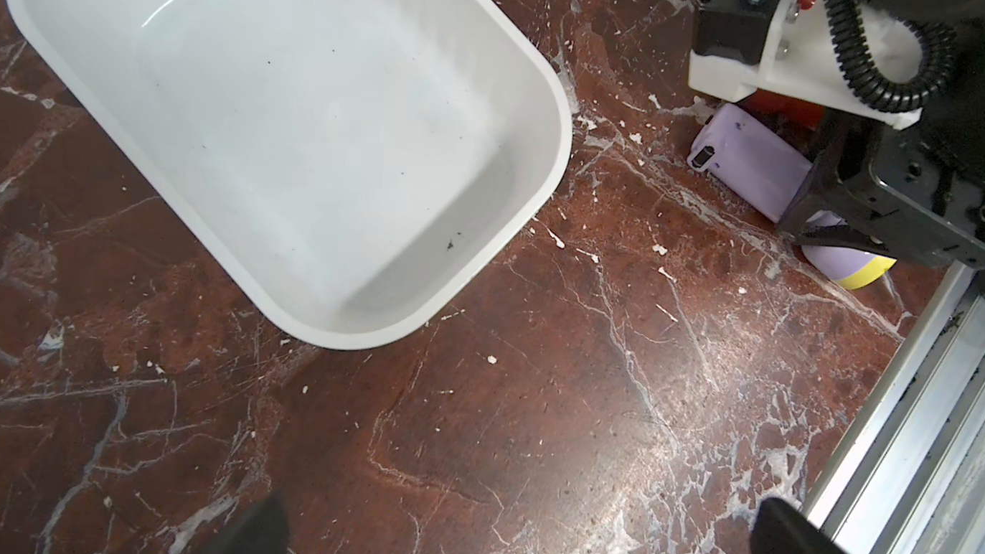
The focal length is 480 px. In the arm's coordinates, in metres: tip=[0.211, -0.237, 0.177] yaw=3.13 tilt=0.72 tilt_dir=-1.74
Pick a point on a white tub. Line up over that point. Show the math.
White tub: at (318, 88)
Where the gripper would land: (475, 431)
Gap right in the image ≈ -0.095 m
Gap up in the image ≈ 0.178 m
Image right, in the arm's axes = (cos(yaw), sin(yaw)) = (cos(3.13), sin(3.13)) = (-1.000, 0.012)
Image up, in the arm's axes = (-sin(yaw), cos(yaw)) = (-0.012, -1.000)
Move = gap right × image right + gap up × image up = -0.095 × (-1.000, 0.012) + 0.178 × (-0.012, -1.000) = (0.093, -0.179) m
Target = tip + move = (0.211, -0.237) + (0.093, -0.179) = (0.304, -0.416) m
Distance to move = √(0.093² + (-0.179)²) = 0.202 m
Lined up already (within 0.02 m)? 0.202 ≥ 0.02, so no
